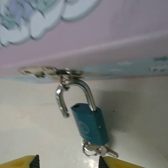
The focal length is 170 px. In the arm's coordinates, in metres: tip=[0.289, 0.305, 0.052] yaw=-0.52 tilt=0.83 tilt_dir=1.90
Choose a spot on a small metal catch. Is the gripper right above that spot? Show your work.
Small metal catch: pixel (59, 72)
Spot straight below the gripper: (103, 151)
Error right in the picture: about 0.004 m
Error up in the picture: about 0.048 m
Picture right, in the arm's axes = (cos(yaw), sin(yaw)) = (cos(-0.52), sin(-0.52)) = (0.868, -0.497)
Picture up, in the arm's axes = (-sin(yaw), cos(yaw)) = (0.497, 0.868)
Move = error right * picture right + error up * picture up = 0.004 * (0.868, -0.497) + 0.048 * (0.497, 0.868) = (0.027, 0.040) m
Goal = tip + move = (0.289, 0.305) + (0.027, 0.040) = (0.316, 0.345) m
Length of the move = sqrt(0.027^2 + 0.040^2) = 0.048 m
Lined up (within 0.02 m)? 0.048 >= 0.02, so no
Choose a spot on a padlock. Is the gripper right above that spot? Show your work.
Padlock: pixel (90, 125)
Spot straight below the gripper: (103, 151)
Error right in the picture: about 0.001 m
Error up in the picture: about 0.020 m
Picture right, in the arm's axes = (cos(yaw), sin(yaw)) = (cos(-0.52), sin(-0.52)) = (0.868, -0.497)
Picture up, in the arm's axes = (-sin(yaw), cos(yaw)) = (0.497, 0.868)
Move = error right * picture right + error up * picture up = 0.001 * (0.868, -0.497) + 0.020 * (0.497, 0.868) = (0.011, 0.017) m
Goal = tip + move = (0.289, 0.305) + (0.011, 0.017) = (0.300, 0.322) m
Length of the move = sqrt(0.011^2 + 0.017^2) = 0.02025 m
Lined up (within 0.02 m)? 0.02025 >= 0.02, so no
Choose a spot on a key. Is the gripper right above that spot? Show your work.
Key: pixel (102, 150)
Spot straight below the gripper: (103, 151)
Error right in the picture: about -0.001 m
Error up in the picture: about 0.000 m
Picture right, in the arm's axes = (cos(yaw), sin(yaw)) = (cos(-0.52), sin(-0.52)) = (0.868, -0.497)
Picture up, in the arm's axes = (-sin(yaw), cos(yaw)) = (0.497, 0.868)
Move = error right * picture right + error up * picture up = -0.001 * (0.868, -0.497) + 0.000 * (0.497, 0.868) = (-0.001, 0.000) m
Goal = tip + move = (0.289, 0.305) + (-0.001, 0.000) = (0.288, 0.305) m
Length of the move = sqrt((-0.001)^2 + 0.000^2) = 0.001 m
Lined up (within 0.02 m)? 0.001 < 0.02, so yes
